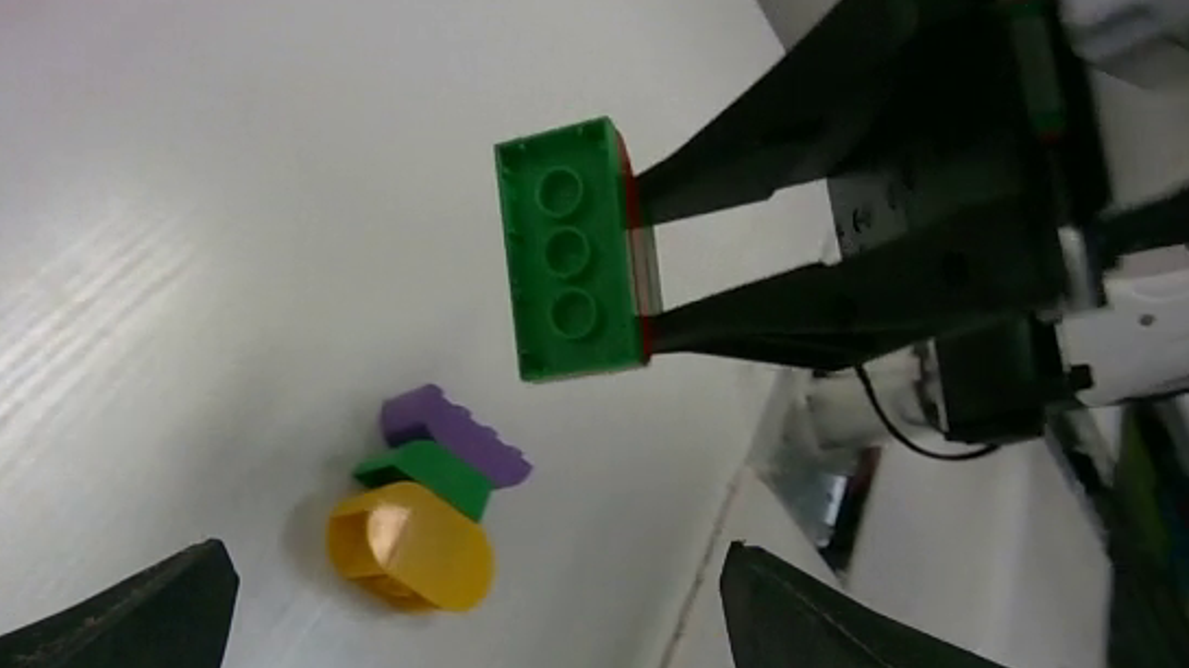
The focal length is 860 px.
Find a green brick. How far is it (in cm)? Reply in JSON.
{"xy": [559, 175], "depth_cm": 21.6}
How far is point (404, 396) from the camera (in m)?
0.357
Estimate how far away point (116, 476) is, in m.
0.286
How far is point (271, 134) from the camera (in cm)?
34.9
